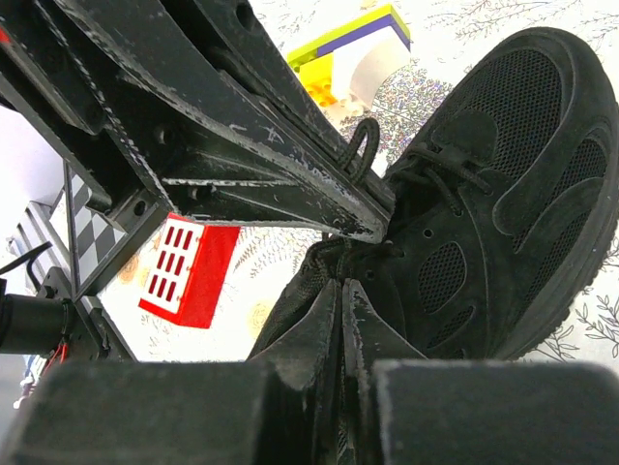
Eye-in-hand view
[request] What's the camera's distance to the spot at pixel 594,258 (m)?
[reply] 0.182
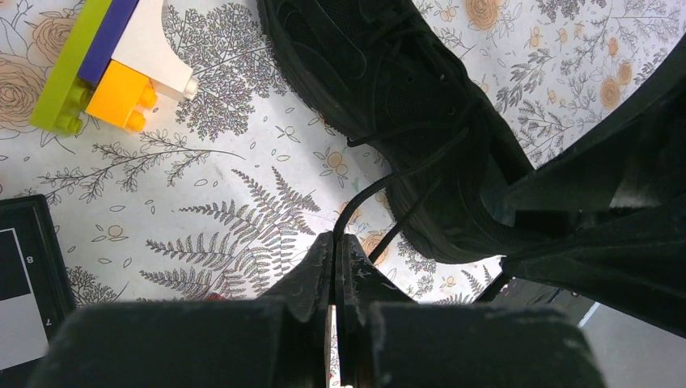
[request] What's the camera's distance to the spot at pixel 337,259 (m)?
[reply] 0.109
